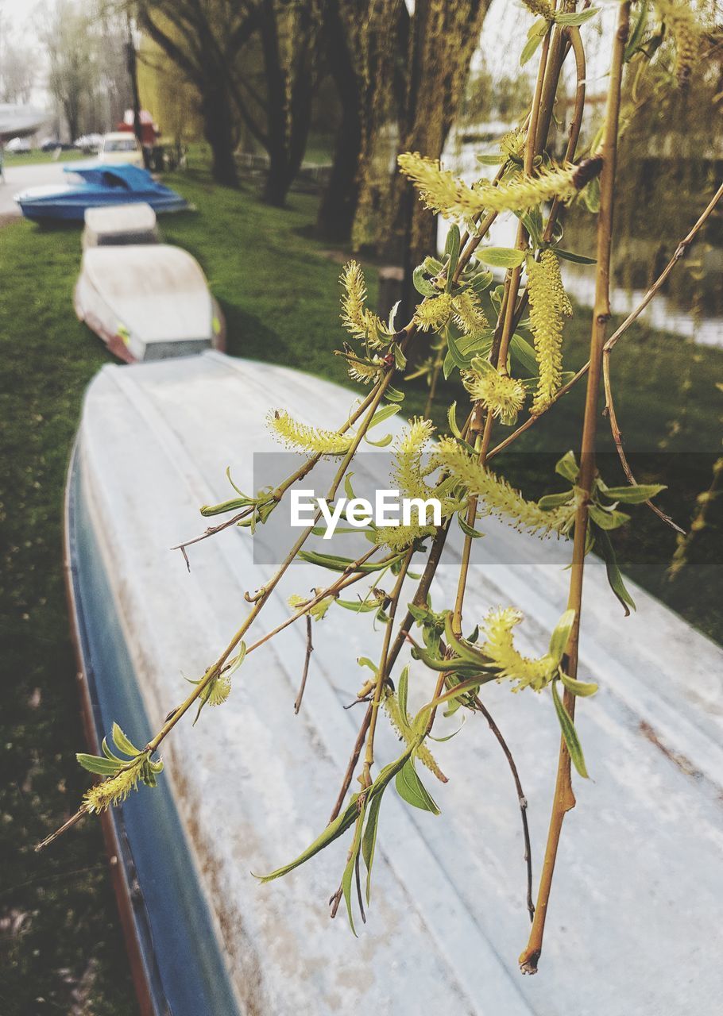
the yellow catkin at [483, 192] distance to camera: 10.1 inches.
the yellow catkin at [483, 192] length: 1.7 inches.
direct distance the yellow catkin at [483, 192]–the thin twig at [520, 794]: 6.4 inches.
